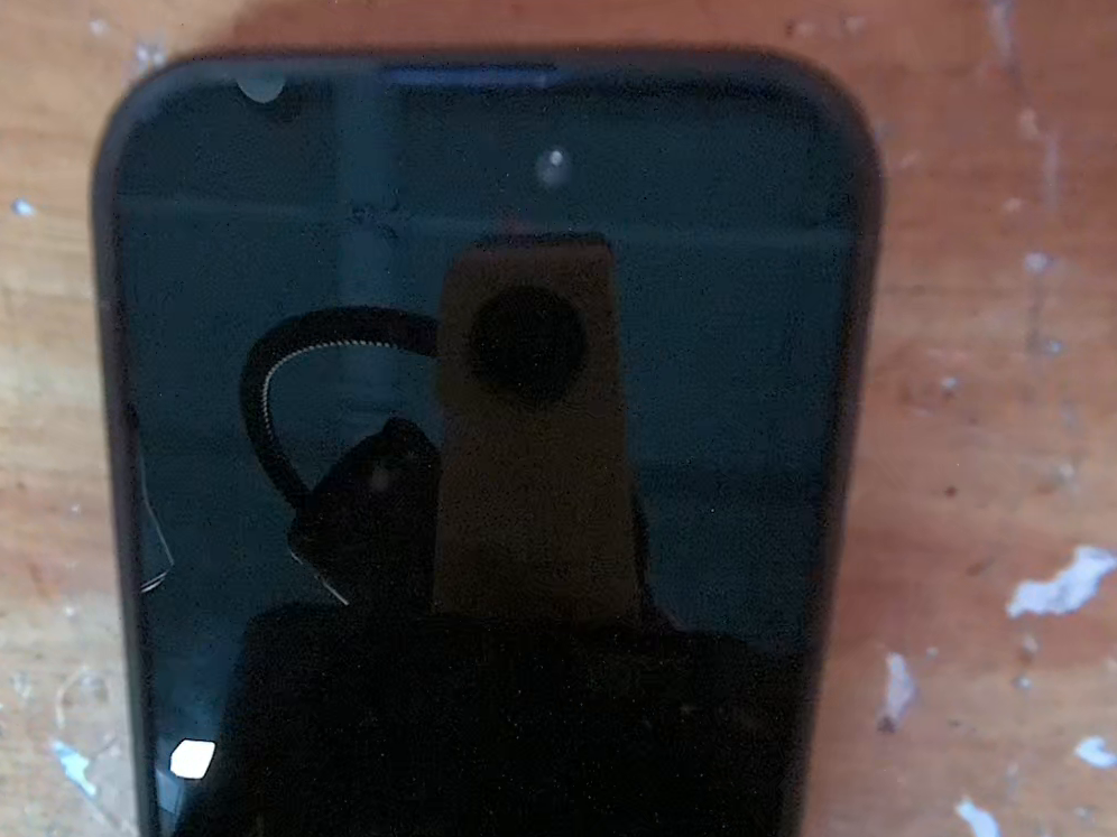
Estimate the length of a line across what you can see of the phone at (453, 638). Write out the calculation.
Physical span ≈ 7.8 cm
Edge pixels: (127, 641), (821, 636)
Span in the image = sqrt((821 - 127)^2 + (641 - 636)^2) = 694 px
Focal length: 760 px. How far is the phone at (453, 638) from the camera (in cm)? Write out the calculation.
Distance from the camera = focal length * physical span / span in the image = 760 * 7.8 / 694 = 8.5 cm
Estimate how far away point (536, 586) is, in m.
0.080
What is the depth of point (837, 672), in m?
0.089
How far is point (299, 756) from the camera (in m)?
0.086
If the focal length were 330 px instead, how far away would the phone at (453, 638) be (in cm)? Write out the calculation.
Distance from the camera = focal length * physical span / span in the image = 330 * 7.8 / 694 = 3.7 cm
